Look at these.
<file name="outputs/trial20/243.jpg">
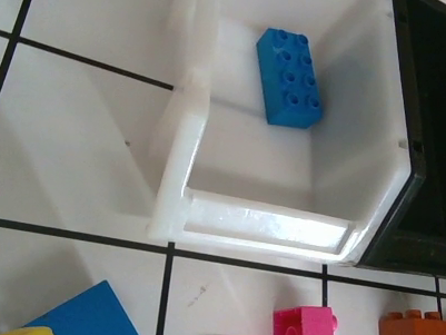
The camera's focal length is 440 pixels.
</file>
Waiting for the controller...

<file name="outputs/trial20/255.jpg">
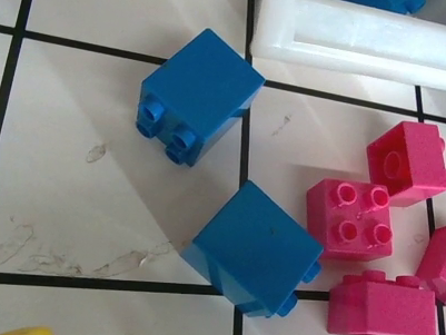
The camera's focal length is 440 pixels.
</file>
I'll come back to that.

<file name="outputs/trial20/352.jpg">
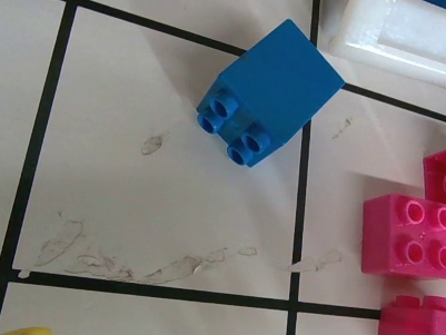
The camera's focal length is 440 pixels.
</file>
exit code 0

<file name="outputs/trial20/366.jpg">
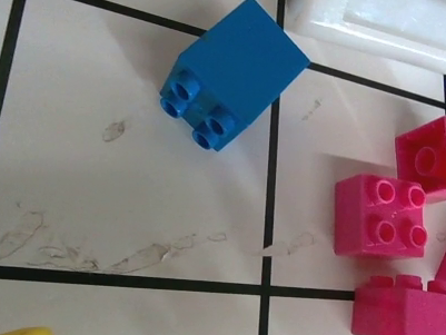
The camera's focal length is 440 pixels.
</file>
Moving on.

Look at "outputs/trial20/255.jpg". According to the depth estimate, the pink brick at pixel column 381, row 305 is 165 millimetres from the camera.
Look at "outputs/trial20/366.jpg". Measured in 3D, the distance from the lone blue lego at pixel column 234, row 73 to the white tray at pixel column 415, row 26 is 84 millimetres.
